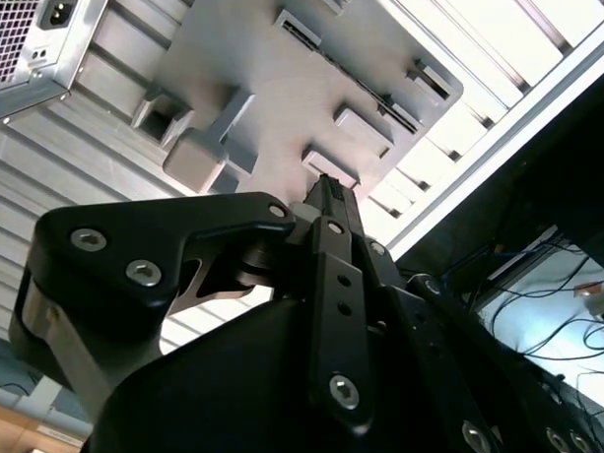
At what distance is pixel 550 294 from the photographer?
1.33 meters

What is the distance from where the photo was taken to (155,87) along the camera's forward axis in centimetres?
33.7

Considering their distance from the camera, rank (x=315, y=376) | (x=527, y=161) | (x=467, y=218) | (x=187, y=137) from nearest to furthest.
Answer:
(x=315, y=376), (x=187, y=137), (x=527, y=161), (x=467, y=218)

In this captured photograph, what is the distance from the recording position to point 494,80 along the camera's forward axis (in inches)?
12.91

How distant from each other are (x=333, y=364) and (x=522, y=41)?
1.129 feet

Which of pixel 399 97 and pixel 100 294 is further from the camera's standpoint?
pixel 399 97

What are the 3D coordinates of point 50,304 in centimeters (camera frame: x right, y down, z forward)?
(-4.9, 1.5, 7.5)

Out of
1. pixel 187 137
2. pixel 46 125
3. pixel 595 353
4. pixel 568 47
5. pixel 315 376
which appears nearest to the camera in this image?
pixel 315 376

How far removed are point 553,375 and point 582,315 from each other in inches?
13.87

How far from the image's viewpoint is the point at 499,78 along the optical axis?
32.7 cm

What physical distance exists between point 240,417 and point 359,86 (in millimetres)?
307

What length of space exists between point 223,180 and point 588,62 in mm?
327

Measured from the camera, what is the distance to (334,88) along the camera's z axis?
0.33 m

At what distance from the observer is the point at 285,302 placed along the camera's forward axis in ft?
0.30

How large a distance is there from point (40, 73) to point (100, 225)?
298mm

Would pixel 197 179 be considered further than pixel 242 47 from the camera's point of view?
No

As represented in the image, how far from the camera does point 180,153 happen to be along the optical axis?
0.22 metres

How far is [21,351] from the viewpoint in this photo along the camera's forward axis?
0.09 metres

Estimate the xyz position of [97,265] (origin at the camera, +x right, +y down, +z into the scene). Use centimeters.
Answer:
(-3.8, 0.7, 7.2)

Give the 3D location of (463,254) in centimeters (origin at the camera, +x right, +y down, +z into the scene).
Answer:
(58.1, 10.1, 139.6)

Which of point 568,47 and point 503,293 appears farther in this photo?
point 503,293

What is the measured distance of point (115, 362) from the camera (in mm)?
69

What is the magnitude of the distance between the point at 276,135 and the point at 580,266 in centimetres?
129.8
